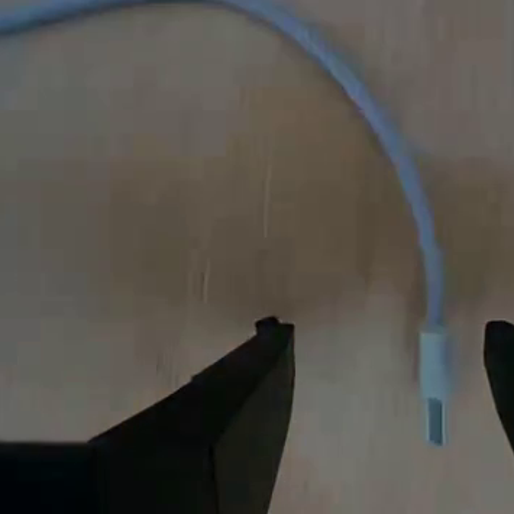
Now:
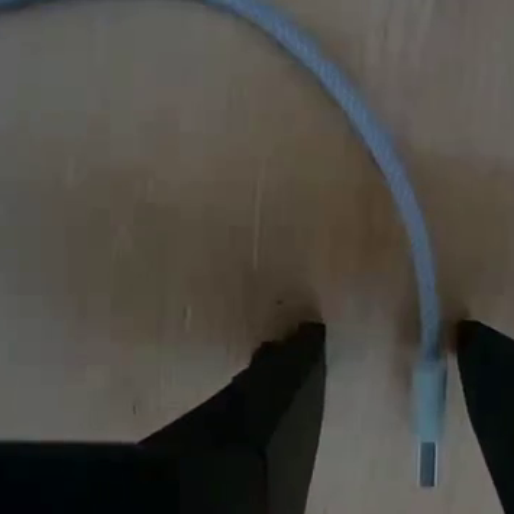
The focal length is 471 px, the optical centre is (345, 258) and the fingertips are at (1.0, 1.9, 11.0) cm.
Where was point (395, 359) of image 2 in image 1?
[401, 329]
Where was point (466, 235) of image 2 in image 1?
[464, 222]
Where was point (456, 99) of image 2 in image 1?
[450, 100]
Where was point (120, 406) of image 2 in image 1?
[146, 365]
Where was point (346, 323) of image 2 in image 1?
[353, 298]
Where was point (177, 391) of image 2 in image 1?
[199, 352]
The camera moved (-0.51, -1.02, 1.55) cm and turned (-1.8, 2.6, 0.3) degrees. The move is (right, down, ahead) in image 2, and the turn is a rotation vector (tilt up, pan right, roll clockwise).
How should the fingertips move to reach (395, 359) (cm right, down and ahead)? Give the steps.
In image 1: (401, 329)
Lens distortion: small
Without the rotation = (401, 329) rotated by (1.8, -2.6, -0.3) degrees = (380, 313)
Shift in y = 313 - 359 = -46 px
Pixels from centre = 313 - 258 = 55 px
Depth = (focal length * move down - pixels from centre * move ahead) / shift = (471 * (-1.02) - 55 * 1.55) / (-46) = (-480.42 - 85.25) / (-46) = -565.67 / (-46) = 12.3 cm
Right of the camera = (x - centre x) * depth / focal length = (395 - 345) * 12.3 / 471 = 1.3 cm
Down from the camera = (y - centre y) * depth / focal length = (359 - 258) * 12.3 / 471 = 2.6 cm
Offset = (right, down, depth) - fingertips = (1.3, 2.6, 12.3) - (1.0, 1.9, 11.0) = (0.3, 0.7, 1.3) cm
Is that point where the fingertips would close? maybe
